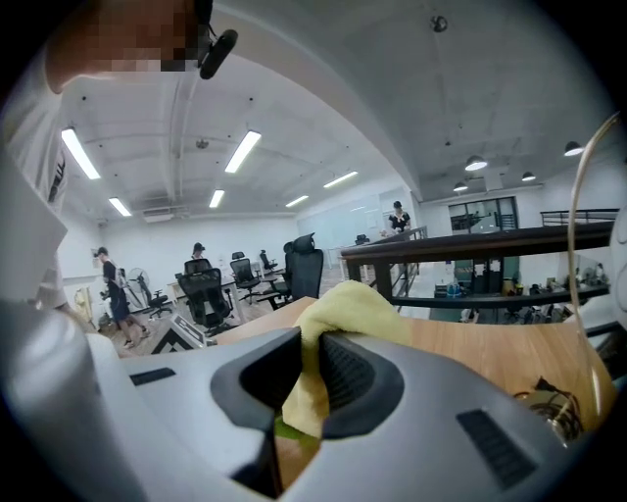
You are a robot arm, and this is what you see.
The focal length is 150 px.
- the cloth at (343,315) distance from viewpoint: 0.3 ft
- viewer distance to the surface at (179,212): 12.2 ft
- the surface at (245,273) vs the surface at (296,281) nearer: The surface at (296,281)
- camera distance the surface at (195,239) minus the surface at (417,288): 7.2 ft
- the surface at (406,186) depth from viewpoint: 12.9 ft
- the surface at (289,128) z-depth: 8.7 ft
